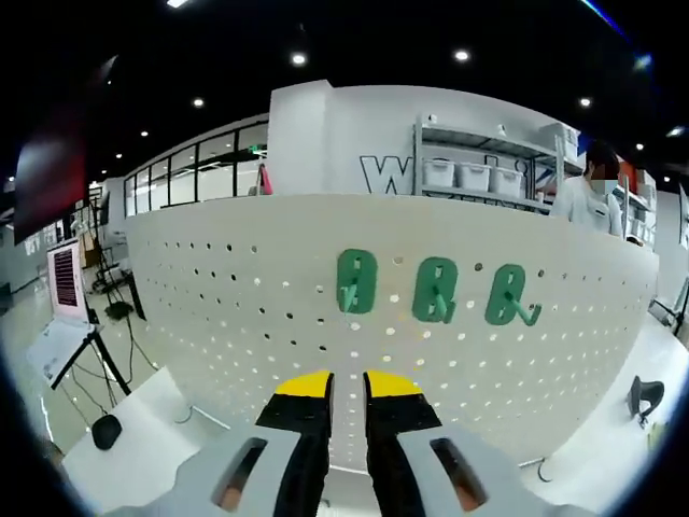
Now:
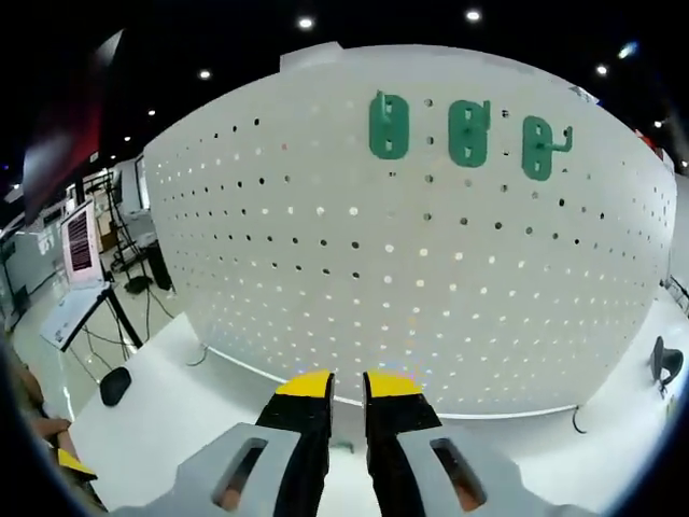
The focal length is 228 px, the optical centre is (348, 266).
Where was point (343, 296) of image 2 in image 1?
hidden
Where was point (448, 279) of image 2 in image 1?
hidden
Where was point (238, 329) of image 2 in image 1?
[222, 403]
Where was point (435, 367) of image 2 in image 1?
hidden
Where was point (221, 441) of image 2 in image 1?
on the gripper
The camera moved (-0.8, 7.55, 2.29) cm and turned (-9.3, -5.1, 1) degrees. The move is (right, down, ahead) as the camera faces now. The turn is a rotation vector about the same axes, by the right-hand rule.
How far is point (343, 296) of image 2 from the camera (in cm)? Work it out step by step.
In image 1: hidden, so can't triangulate
Depth by eye ≈ 19.4 cm
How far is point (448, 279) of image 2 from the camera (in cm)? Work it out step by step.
In image 1: hidden, so can't triangulate
Depth by eye ≈ 15.8 cm
